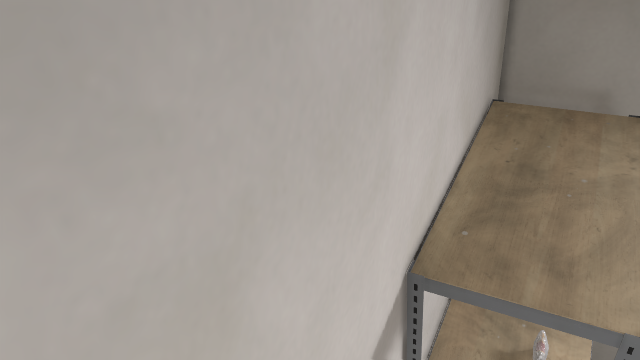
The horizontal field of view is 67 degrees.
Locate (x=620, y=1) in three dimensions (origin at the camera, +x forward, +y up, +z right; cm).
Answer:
(149.4, 55.0, 92.6)

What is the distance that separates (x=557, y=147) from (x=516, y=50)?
0.473 m

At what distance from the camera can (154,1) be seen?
1.027 feet

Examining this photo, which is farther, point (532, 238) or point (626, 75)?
point (626, 75)

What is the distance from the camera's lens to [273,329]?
0.552m

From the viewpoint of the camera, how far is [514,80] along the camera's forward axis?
5.824ft

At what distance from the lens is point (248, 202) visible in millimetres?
456

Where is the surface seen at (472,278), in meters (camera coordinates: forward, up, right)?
(1.031, -0.209, 0.324)

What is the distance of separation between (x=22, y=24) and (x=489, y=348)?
1.579 meters

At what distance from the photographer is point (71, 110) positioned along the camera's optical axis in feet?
0.904

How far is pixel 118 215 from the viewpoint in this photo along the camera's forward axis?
32.0 cm

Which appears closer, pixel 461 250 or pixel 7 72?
pixel 7 72

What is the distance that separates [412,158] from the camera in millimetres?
934

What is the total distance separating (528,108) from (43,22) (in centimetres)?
161.5

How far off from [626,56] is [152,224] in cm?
170.4

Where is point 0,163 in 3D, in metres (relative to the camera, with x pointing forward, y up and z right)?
(0.246, 0.008, -0.162)

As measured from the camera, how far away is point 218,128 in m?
0.395

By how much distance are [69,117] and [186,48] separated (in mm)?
103

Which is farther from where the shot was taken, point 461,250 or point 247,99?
point 461,250

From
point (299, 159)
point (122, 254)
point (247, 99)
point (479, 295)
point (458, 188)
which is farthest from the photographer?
point (458, 188)

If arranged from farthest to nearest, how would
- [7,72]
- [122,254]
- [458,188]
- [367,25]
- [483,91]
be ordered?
[483,91]
[458,188]
[367,25]
[122,254]
[7,72]

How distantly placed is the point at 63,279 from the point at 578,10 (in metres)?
1.716

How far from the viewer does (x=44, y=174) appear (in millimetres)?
269
